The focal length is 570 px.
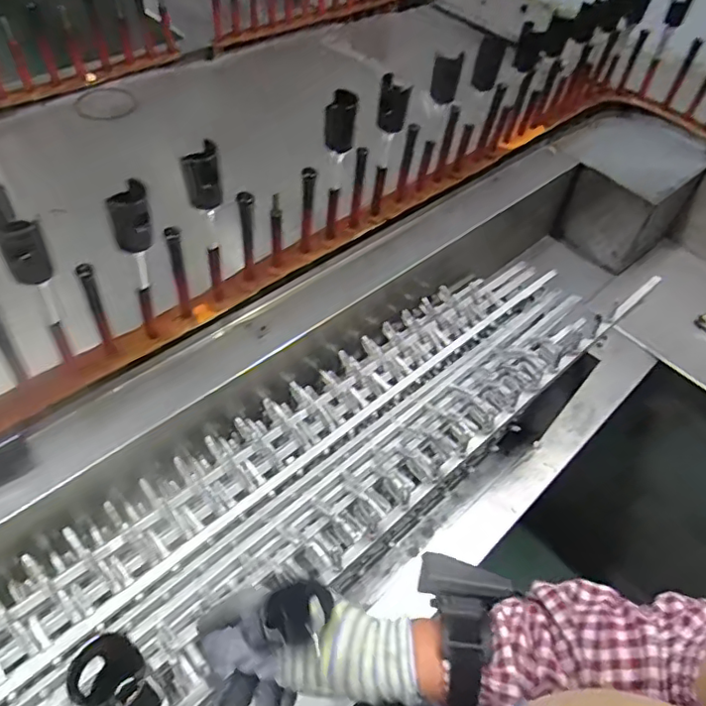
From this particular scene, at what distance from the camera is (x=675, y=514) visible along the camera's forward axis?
1235 millimetres

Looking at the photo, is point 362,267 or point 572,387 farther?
point 362,267

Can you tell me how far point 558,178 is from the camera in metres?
1.136

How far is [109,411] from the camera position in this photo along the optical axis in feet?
2.344

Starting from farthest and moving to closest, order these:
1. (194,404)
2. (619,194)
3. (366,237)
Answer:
1. (619,194)
2. (366,237)
3. (194,404)

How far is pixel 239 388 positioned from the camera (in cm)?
81.4

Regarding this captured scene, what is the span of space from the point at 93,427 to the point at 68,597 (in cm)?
19.5

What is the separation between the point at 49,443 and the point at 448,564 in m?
0.489

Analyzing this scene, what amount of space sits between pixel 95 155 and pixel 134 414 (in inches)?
24.45

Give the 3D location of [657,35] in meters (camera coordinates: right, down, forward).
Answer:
(0.631, -0.658, 1.171)

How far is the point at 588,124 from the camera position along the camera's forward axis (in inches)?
48.05

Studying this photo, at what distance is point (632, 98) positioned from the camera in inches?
49.45

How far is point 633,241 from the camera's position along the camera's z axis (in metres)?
1.141

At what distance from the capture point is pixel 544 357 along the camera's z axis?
36.03 inches

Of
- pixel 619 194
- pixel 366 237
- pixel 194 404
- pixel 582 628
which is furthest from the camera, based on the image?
pixel 619 194

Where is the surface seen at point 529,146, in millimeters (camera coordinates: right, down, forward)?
(366, -428, 1171)

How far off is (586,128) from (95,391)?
1103mm

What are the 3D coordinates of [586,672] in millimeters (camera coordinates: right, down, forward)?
(144, 197, 348)

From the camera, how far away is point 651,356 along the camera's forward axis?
1066mm

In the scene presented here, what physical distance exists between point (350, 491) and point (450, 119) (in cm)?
60.5

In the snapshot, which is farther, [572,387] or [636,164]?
[636,164]

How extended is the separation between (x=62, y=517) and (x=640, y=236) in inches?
43.67

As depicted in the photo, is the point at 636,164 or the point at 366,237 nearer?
the point at 366,237
